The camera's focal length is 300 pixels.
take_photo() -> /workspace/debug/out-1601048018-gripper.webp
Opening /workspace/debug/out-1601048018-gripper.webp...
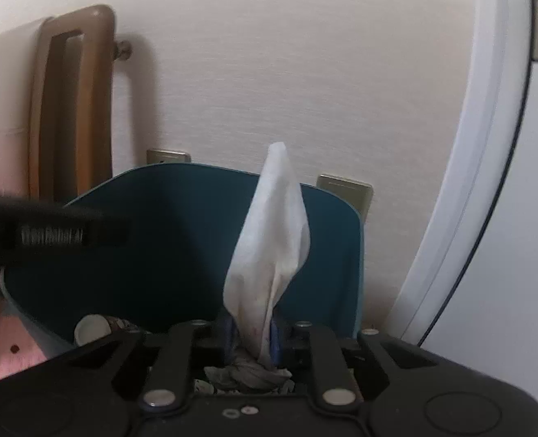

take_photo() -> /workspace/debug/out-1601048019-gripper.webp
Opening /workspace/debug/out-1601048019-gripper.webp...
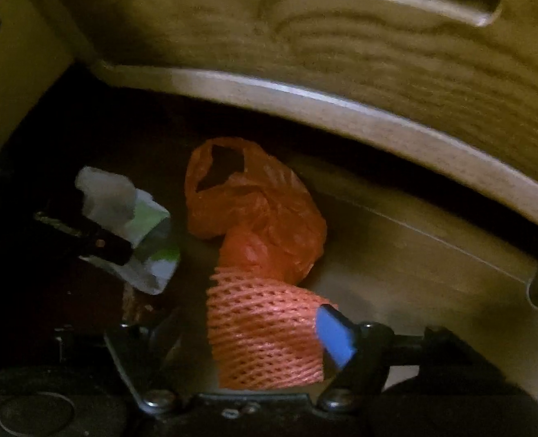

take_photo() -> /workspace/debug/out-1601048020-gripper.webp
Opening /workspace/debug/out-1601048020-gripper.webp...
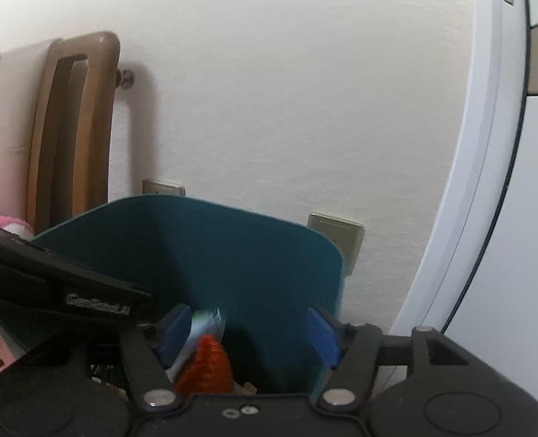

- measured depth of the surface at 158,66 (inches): 16.8
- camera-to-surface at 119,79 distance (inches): 16.3
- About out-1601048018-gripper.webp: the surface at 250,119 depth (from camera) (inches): 17.2
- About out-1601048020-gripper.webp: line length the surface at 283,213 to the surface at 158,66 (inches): 12.5
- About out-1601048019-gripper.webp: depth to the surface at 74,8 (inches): 6.7
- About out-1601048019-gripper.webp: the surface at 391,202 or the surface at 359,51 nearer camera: surface at 359,51
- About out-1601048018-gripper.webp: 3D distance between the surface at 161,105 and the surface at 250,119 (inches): 6.0
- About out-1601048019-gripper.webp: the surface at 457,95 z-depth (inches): 4.8
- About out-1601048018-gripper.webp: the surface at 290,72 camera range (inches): 15.4
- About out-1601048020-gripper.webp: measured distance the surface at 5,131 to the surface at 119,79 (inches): 11.0
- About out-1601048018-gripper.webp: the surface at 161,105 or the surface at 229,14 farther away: surface at 161,105
